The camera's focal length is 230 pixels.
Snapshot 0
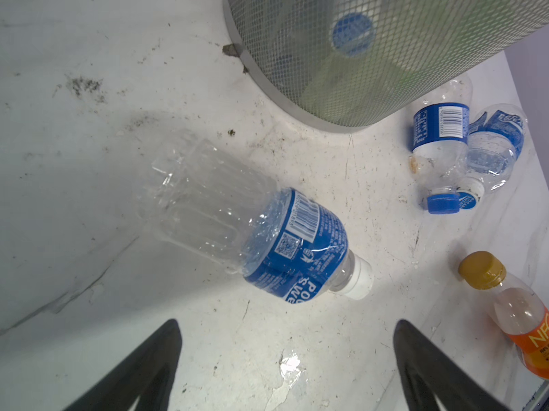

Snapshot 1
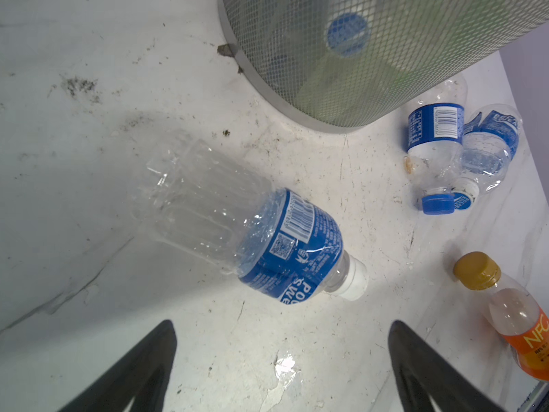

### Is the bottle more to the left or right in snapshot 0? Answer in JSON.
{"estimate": "right"}

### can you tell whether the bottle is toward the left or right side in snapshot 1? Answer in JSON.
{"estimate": "right"}

